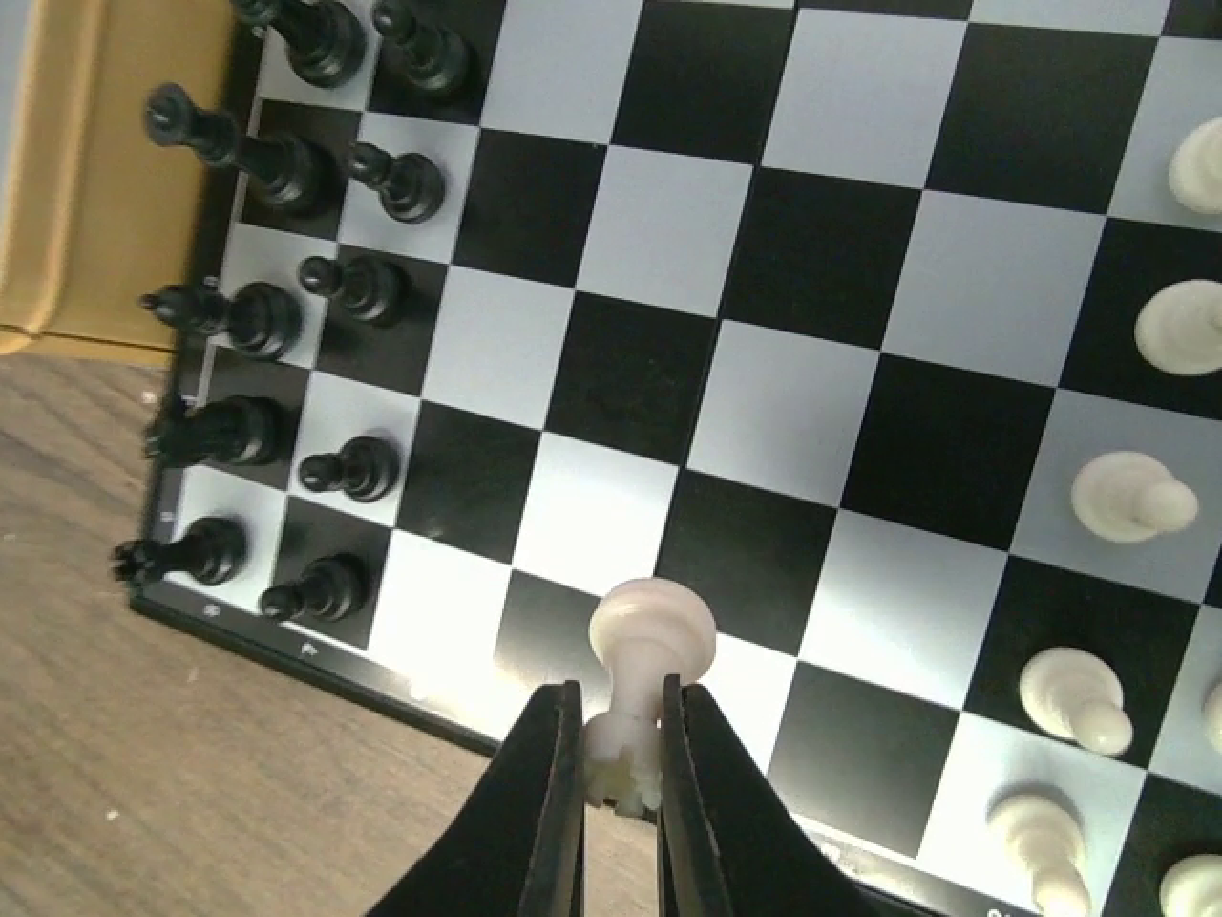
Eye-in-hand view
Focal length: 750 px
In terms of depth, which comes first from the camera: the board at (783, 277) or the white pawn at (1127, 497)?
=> The white pawn.
